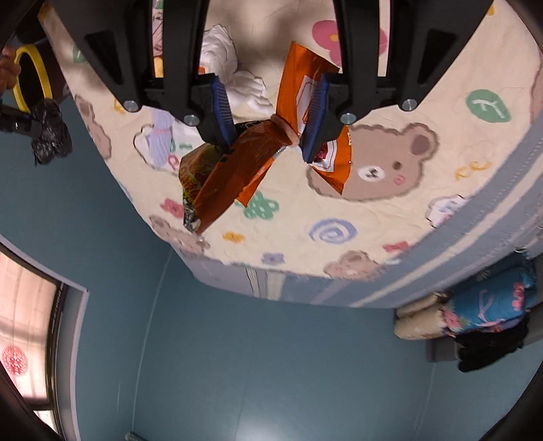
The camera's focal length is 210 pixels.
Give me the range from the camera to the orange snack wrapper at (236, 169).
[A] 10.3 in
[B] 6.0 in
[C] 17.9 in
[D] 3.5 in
D
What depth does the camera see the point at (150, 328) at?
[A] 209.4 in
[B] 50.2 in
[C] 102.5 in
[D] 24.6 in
B
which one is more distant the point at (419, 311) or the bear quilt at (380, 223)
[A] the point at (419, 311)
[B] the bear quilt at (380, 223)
A
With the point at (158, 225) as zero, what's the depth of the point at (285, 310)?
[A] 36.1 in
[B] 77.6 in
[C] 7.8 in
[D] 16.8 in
A
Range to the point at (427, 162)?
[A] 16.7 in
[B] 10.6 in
B
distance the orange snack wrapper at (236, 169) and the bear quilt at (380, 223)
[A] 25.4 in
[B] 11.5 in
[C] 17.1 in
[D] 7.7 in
C
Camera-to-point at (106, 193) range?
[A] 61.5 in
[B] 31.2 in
B
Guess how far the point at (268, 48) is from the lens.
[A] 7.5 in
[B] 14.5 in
A
